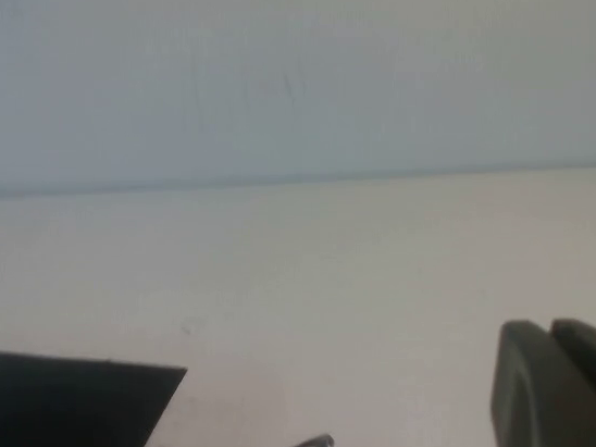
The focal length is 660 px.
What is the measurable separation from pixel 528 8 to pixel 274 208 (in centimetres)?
32.2

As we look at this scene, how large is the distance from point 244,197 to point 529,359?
675 mm

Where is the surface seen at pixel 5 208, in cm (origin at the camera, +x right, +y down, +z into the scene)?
(-34.9, -1.8, 79.8)

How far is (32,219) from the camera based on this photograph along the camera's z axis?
2.489 feet

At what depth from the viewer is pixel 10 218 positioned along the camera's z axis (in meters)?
0.768

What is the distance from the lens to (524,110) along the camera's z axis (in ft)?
2.312

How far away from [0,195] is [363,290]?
496 mm

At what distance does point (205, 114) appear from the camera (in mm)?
733

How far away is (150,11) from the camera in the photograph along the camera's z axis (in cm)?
68.1

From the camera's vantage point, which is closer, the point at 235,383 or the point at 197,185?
the point at 235,383

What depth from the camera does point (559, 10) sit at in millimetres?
651

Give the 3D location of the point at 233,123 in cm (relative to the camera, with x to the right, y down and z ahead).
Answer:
(-7.2, -11.1, 73.6)

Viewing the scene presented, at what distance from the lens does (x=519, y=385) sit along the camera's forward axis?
0.343 feet

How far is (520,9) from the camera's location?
0.653 meters

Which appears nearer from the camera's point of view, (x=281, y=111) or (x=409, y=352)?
(x=409, y=352)

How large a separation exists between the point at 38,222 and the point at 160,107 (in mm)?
191

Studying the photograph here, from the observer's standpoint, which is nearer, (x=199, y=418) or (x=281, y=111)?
(x=199, y=418)
